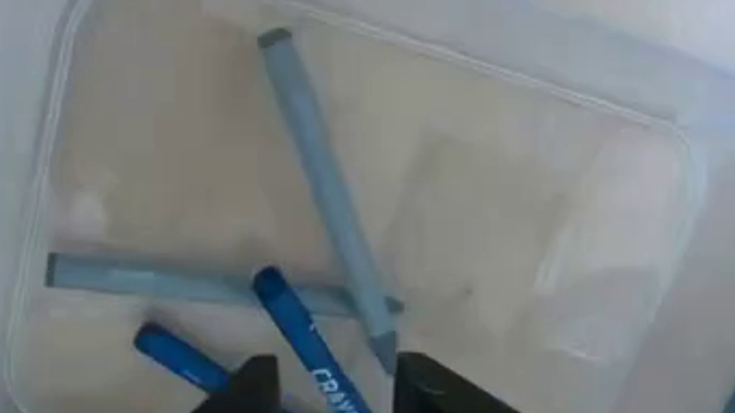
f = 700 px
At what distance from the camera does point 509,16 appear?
0.182 metres

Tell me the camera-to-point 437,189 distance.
0.189 metres

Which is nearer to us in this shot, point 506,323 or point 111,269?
point 111,269

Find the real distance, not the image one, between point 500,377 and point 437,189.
0.064 metres

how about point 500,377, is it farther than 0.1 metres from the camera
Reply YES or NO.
YES

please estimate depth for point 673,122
0.207 metres

